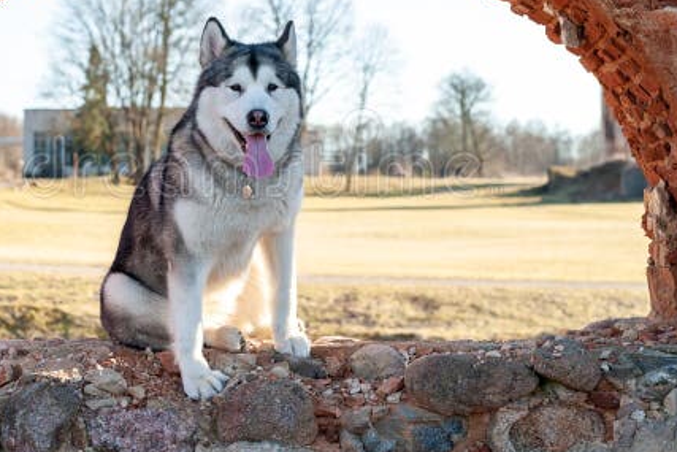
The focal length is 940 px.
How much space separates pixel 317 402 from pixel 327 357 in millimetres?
355

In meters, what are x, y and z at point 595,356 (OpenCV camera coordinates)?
(1.05, 0.53, 4.02)

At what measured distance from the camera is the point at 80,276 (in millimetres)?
11189

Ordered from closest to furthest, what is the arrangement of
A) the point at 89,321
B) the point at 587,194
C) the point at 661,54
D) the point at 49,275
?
the point at 661,54 → the point at 89,321 → the point at 49,275 → the point at 587,194

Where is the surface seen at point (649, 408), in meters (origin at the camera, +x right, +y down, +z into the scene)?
(1.23, 0.72, 3.94)

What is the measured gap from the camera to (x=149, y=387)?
401cm

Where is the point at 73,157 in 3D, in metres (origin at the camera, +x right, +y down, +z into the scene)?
(-6.99, -1.79, 24.41)

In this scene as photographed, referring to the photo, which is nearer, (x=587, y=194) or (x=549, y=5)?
(x=549, y=5)

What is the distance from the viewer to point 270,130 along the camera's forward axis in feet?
12.7

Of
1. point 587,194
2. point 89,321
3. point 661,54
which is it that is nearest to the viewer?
point 661,54

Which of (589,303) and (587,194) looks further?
(587,194)

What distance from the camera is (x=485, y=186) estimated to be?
92.8ft

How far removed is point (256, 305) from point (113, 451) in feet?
3.72

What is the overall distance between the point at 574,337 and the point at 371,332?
171 inches

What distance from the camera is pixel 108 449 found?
12.6 ft

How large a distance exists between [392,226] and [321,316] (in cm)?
991

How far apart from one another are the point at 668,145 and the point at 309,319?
561 cm

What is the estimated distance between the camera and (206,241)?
4063 mm

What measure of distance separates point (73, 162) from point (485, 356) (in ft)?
70.3

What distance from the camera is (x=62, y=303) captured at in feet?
30.7

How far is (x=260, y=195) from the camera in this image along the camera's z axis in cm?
411

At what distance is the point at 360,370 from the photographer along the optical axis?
4247 millimetres
